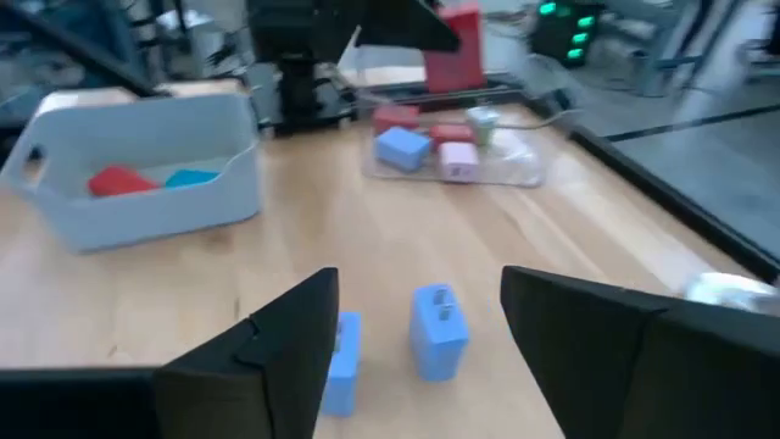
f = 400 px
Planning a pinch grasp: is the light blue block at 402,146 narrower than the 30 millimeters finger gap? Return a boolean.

False

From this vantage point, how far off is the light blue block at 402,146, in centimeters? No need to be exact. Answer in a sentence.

Looking through the camera, the light blue block at 402,146 is about 48 centimeters away.

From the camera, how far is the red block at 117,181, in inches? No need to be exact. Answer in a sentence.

The z-distance from the camera to the red block at 117,181 is 15 inches.

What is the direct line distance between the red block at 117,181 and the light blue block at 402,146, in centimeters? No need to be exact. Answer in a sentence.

Going straight from the red block at 117,181 to the light blue block at 402,146 covers 30 centimeters.

